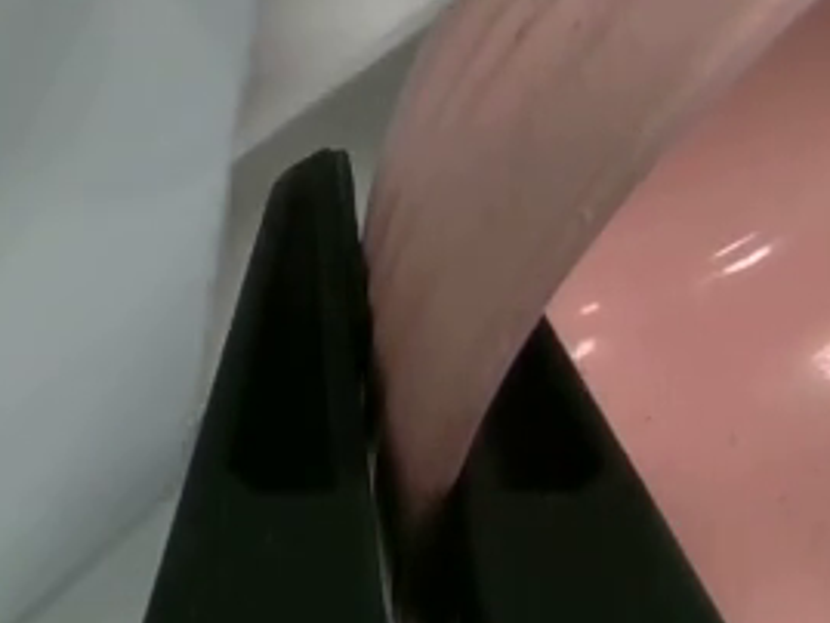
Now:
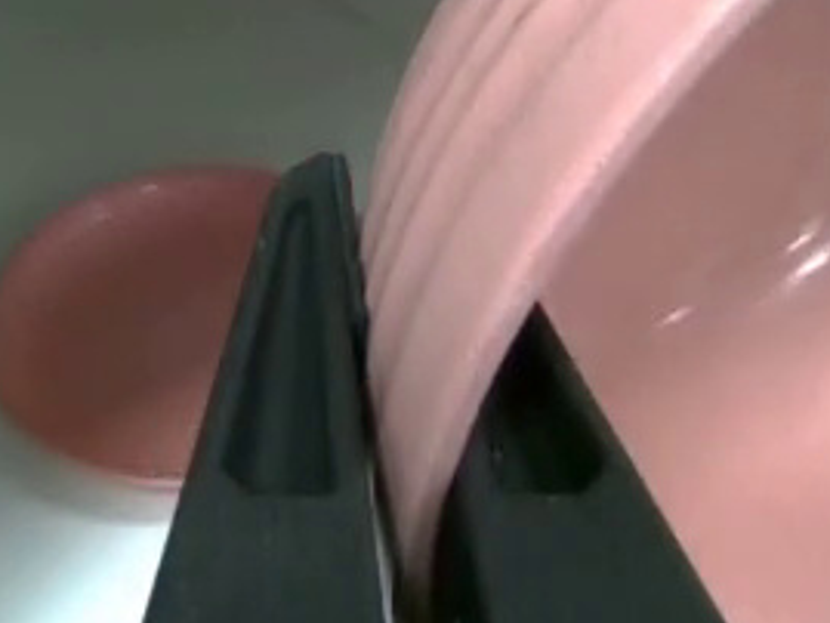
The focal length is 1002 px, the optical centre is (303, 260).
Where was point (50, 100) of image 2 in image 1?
out of view
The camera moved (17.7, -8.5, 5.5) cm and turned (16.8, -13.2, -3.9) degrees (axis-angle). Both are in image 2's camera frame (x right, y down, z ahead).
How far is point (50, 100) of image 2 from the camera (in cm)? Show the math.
Match in image 1: out of view, so can't triangulate
Depth ~ 50.3 cm
